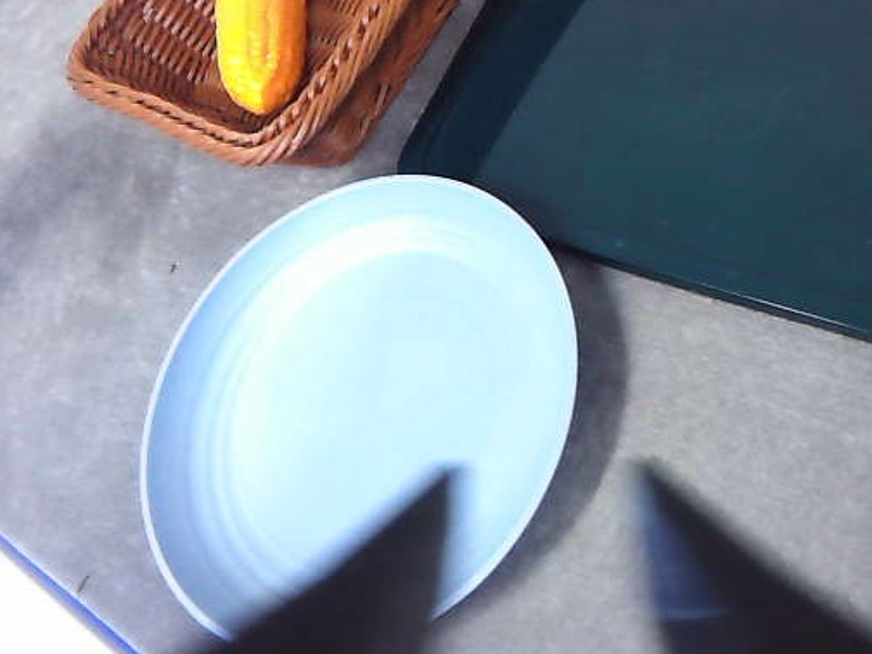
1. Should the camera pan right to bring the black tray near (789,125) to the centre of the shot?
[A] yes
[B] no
A
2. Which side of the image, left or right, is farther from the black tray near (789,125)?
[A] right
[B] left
B
